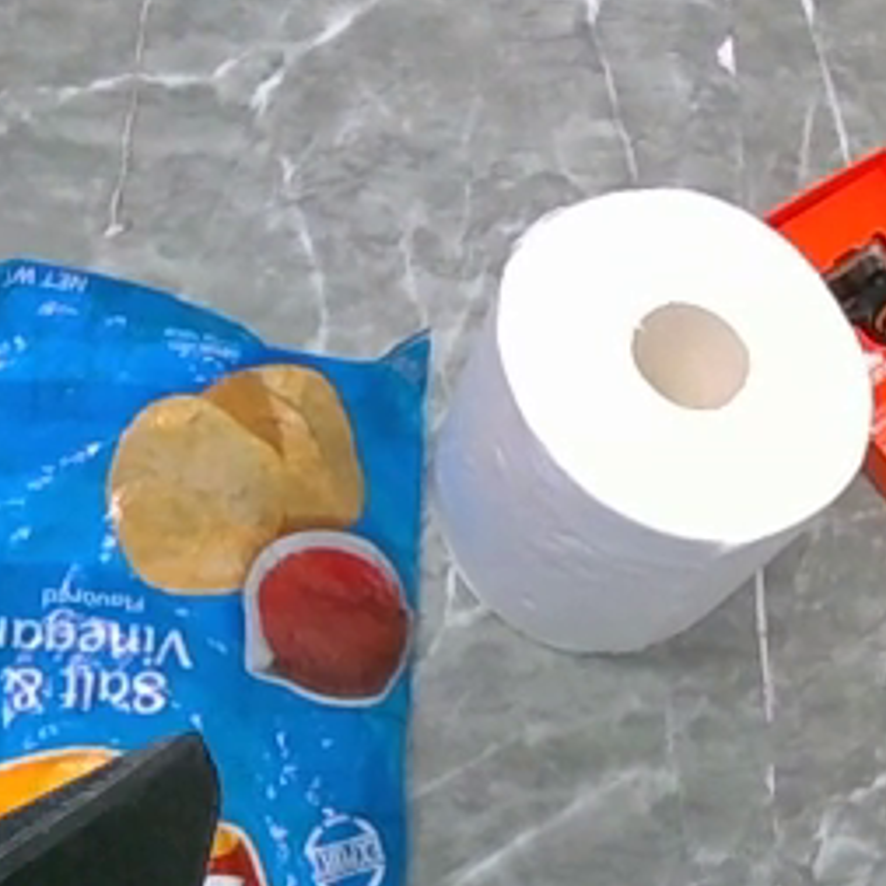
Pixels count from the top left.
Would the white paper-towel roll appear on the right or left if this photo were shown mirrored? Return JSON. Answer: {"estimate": "left"}
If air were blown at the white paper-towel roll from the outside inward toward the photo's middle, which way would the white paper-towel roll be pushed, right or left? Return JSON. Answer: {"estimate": "left"}
